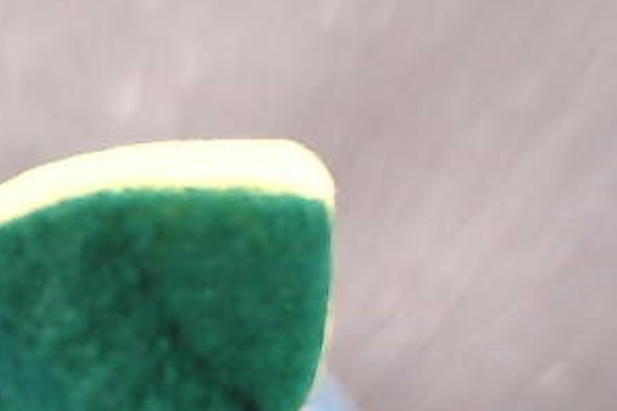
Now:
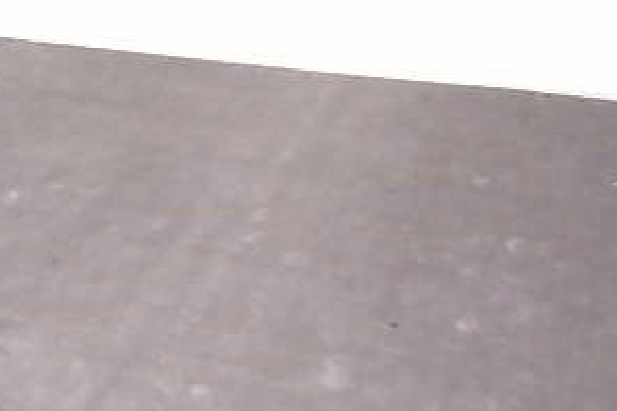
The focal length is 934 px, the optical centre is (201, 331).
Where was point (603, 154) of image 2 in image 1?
out of view
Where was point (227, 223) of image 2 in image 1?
out of view
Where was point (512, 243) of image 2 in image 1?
out of view
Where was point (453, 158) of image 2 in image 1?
out of view
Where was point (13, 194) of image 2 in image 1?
out of view
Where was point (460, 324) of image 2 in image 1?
out of view
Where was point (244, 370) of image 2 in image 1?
out of view
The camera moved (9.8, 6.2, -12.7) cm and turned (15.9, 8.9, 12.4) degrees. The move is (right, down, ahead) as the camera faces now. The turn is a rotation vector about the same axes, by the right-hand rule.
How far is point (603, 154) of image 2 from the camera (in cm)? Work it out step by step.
In image 1: out of view, so can't triangulate
Estimated depth ≈ 65.8 cm
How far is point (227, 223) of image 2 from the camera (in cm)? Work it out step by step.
In image 1: out of view, so can't triangulate
Estimated depth ≈ 63.3 cm
